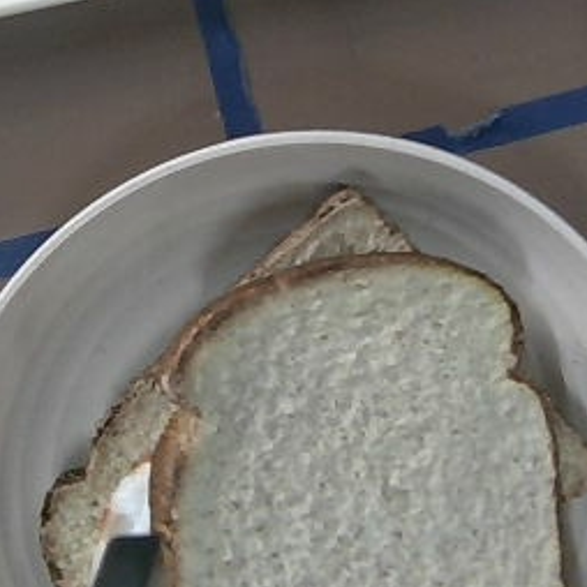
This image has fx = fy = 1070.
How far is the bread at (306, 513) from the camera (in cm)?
27.0
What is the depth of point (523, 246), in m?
0.283
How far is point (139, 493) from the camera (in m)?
0.282
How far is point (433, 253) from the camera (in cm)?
29.0
